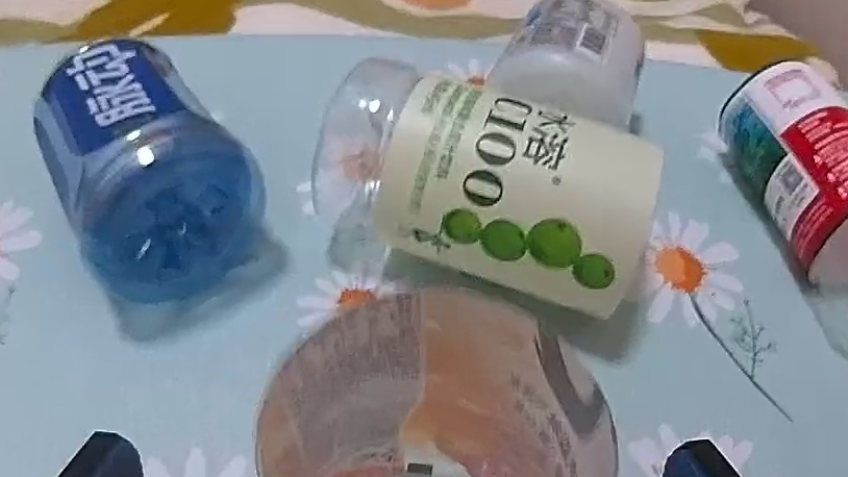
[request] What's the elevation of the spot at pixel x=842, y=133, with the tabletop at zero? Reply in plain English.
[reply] It's 5.8 cm up.
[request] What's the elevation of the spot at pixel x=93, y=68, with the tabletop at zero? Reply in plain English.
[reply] Its height is 6.1 cm.
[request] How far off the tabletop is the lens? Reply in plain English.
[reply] The camera is at 17.9 cm.
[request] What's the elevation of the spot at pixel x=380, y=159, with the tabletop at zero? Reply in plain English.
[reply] It's 4.8 cm up.
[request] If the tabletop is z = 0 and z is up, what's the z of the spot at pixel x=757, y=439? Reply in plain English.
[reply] It's 0.0 cm up.
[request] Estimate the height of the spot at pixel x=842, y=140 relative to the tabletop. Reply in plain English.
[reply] It's 5.7 cm up.
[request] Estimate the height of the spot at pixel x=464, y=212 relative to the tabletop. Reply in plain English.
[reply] It's 4.3 cm up.
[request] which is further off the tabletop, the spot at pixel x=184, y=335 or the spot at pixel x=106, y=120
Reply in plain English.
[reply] It's the spot at pixel x=106, y=120.
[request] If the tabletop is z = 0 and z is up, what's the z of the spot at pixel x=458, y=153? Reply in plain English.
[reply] It's 5.6 cm up.
